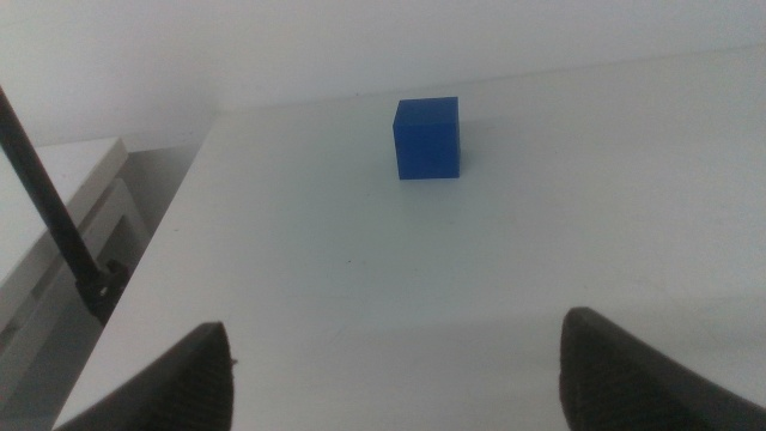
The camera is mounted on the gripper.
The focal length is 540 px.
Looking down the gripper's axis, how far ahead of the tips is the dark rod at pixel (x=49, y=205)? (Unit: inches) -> The dark rod at pixel (x=49, y=205) is 11 in ahead.
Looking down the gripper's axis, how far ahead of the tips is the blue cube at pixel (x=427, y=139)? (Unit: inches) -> The blue cube at pixel (x=427, y=139) is 12 in ahead.
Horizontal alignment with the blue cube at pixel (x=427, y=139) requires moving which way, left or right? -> Hmm, right.
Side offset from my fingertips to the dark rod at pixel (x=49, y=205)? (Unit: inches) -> 10 in left, roughly.
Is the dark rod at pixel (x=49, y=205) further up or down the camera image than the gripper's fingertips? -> The dark rod at pixel (x=49, y=205) is further up in the camera image.
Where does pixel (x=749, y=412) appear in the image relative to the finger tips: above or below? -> Pixel (x=749, y=412) appears below the finger tips in the image.
